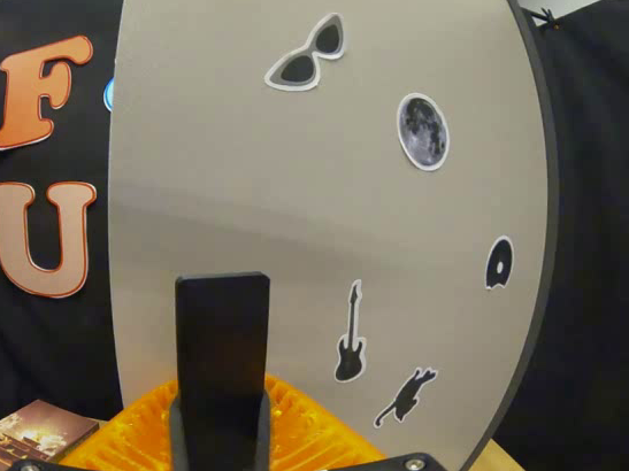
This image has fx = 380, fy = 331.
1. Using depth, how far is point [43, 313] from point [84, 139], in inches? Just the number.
17.8
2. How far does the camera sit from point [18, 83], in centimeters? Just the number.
59.3
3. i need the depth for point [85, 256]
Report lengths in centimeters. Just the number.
65.2
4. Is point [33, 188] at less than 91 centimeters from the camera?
Yes.
